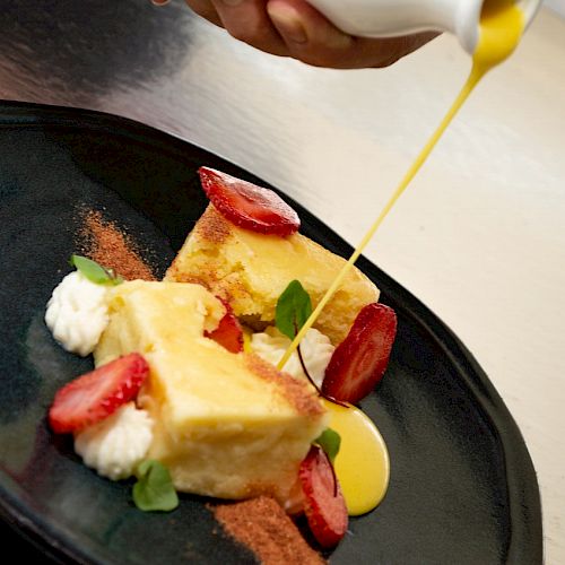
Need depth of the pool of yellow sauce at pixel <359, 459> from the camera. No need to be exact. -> It's 46 cm away.
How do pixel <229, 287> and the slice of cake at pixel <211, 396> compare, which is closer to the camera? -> Pretty sure it's the slice of cake at pixel <211, 396>.
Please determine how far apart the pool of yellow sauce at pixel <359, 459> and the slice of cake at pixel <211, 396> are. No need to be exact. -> Somewhere around 8 cm.
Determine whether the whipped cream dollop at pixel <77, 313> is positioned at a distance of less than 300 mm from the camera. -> no
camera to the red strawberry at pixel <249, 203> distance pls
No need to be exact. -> It's about 49 cm away.
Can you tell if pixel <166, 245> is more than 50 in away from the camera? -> no
